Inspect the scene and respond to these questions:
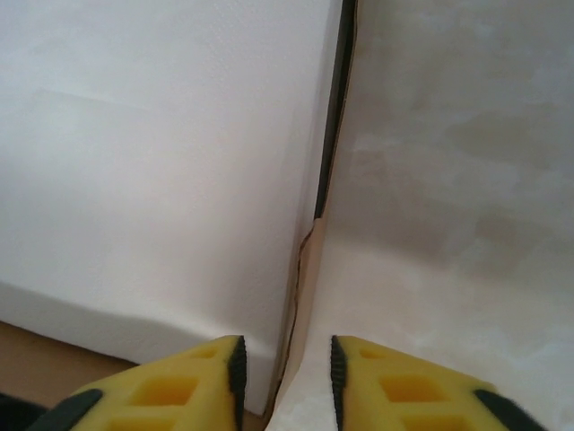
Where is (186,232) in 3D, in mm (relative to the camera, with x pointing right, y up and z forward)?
(-32, -4, 112)

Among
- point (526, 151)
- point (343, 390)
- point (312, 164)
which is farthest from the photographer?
point (526, 151)

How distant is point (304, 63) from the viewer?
0.10 meters

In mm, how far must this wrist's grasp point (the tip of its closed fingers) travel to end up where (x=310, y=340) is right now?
50

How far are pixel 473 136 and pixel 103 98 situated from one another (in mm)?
132

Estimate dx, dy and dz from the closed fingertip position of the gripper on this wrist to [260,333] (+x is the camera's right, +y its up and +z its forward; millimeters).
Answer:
(-9, 2, 11)

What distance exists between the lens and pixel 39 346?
122 millimetres

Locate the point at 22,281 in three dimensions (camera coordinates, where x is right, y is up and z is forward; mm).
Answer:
(-99, -23, 131)

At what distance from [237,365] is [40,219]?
9.8 centimetres

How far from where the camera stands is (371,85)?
0.14 meters

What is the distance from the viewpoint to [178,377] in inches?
2.75

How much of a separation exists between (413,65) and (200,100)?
0.264 feet

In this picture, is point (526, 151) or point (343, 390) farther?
point (526, 151)

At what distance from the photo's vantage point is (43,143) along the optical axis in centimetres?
12.8

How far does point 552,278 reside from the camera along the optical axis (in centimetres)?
12.1

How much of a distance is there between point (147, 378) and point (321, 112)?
0.08 m

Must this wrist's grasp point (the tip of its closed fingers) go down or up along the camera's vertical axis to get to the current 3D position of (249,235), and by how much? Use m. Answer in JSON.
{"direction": "up", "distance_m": 0.030}

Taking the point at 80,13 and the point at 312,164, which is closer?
the point at 312,164

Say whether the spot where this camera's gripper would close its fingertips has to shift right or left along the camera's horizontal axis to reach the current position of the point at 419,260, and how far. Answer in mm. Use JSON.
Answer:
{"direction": "right", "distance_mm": 49}

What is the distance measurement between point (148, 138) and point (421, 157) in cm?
9.7

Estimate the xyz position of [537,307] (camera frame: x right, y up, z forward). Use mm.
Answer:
(87, -31, 122)

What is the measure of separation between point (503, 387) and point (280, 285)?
0.300 feet

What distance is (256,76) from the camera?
0.347 ft

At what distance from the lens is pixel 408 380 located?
70 millimetres

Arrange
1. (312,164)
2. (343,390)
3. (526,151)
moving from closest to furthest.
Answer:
(343,390) < (312,164) < (526,151)

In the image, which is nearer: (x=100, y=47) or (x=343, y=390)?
(x=343, y=390)

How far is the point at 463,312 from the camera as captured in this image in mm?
127
